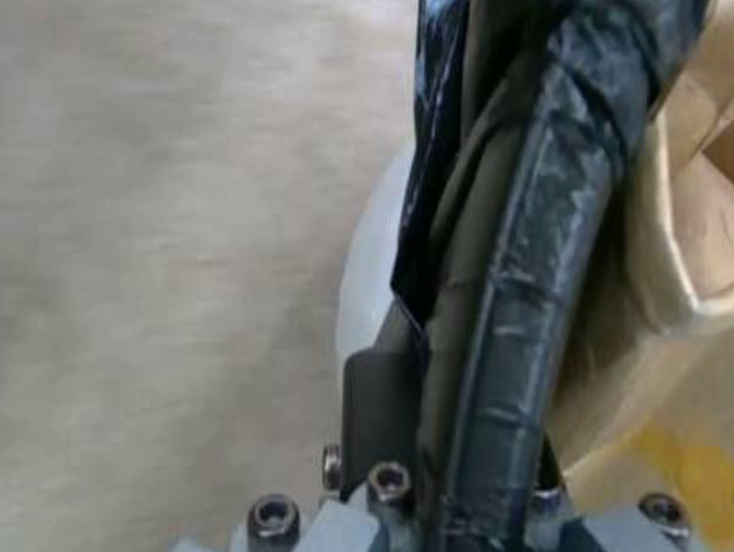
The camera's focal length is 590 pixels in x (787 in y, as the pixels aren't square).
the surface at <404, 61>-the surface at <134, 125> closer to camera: the surface at <134, 125>
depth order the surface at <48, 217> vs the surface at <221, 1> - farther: the surface at <221, 1>
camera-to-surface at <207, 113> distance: 361 mm
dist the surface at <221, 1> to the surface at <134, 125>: 85 mm
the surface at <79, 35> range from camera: 340 mm
